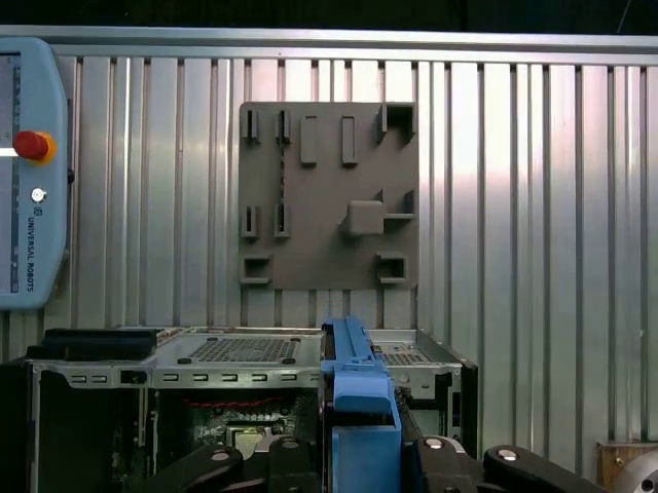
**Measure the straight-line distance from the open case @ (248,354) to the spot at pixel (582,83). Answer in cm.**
Approximately 49.4 cm.

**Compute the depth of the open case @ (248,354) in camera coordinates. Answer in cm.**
About 34.0 cm.

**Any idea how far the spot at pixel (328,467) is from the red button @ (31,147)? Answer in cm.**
Close to 44.9 cm.

